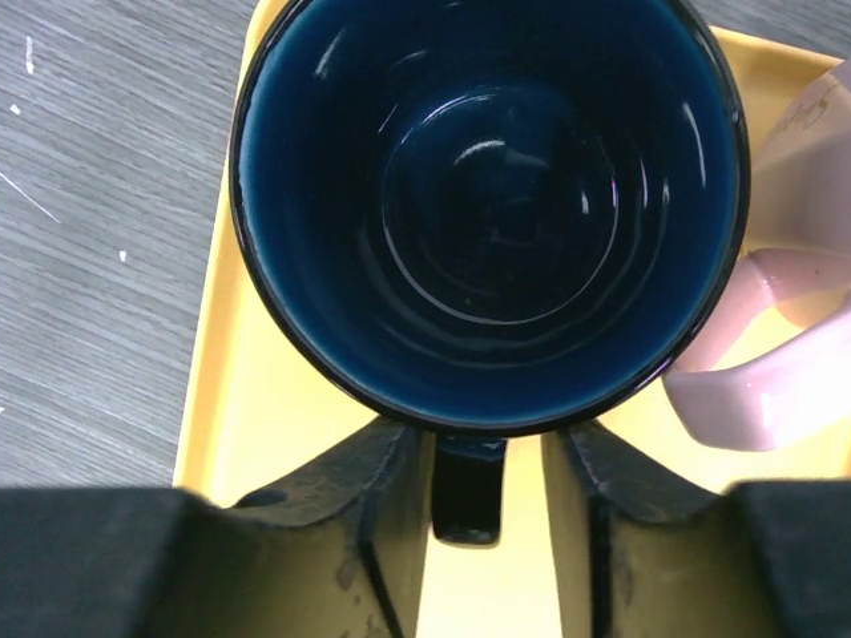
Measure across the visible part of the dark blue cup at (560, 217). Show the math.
True span ≈ 9.1 cm
Endpoints: (234, 217), (743, 217)
Apparent span = 743 − 234 = 509 px
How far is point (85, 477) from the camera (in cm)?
20.2
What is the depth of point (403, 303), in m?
0.141
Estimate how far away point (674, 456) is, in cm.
19.5
